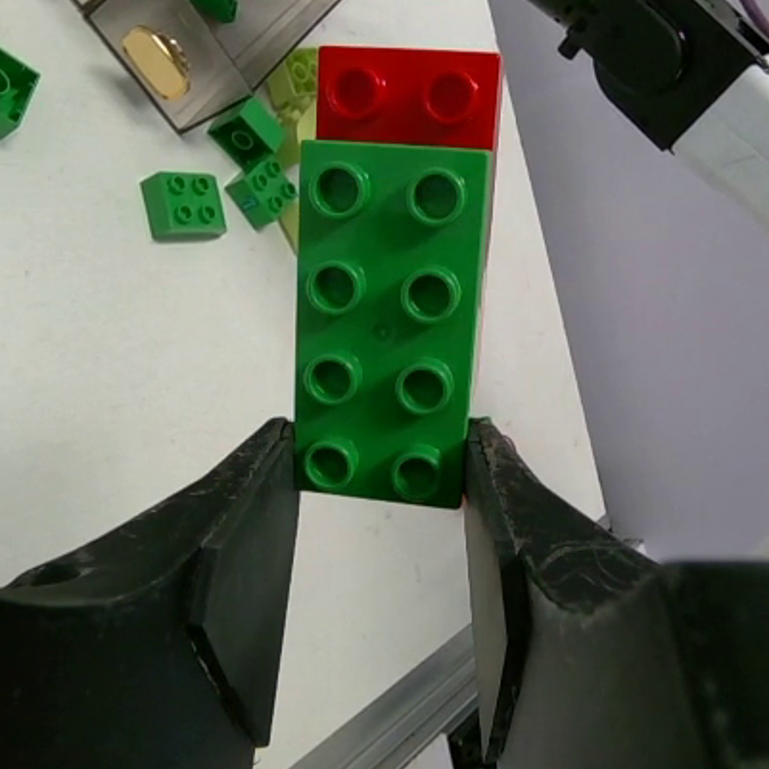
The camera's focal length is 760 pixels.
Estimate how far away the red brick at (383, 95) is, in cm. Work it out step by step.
Actual span ≈ 3.0 cm
Edges: (319, 93), (497, 101)
Span in pixels = √((497 - 319)² + (101 - 93)²) = 178 px
Distance from the camera = focal length × actual span / span in pixels = 760 × 3.0 / 178 = 12.8 cm
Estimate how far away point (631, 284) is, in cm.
79.0
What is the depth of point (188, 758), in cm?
7.5
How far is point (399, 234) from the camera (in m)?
0.13
